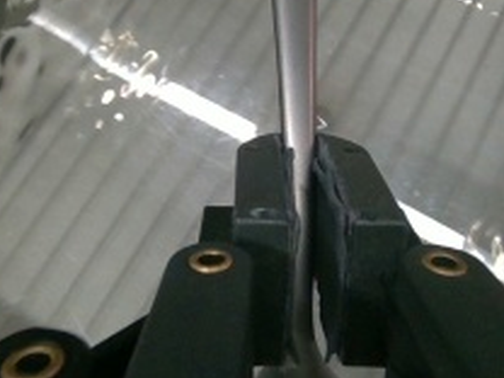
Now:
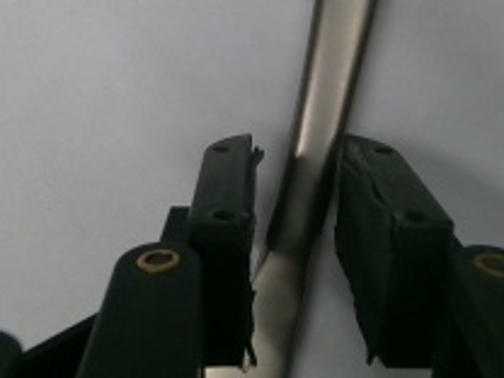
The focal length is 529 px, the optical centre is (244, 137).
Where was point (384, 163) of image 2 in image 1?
on the gripper
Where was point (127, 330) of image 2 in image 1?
on the gripper
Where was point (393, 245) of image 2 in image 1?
on the gripper
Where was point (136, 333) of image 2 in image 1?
on the gripper
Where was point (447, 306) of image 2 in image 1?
on the gripper
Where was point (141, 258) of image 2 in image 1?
on the gripper
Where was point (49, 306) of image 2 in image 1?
out of view
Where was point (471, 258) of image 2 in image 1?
on the gripper
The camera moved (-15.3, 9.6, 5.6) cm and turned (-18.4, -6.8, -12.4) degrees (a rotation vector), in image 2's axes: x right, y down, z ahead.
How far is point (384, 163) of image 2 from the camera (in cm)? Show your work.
In image 1: it moves with the camera, so can't triangulate
Estimated depth ≈ 8.2 cm
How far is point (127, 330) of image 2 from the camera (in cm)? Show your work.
In image 1: it moves with the camera, so can't triangulate
Estimated depth ≈ 5.6 cm
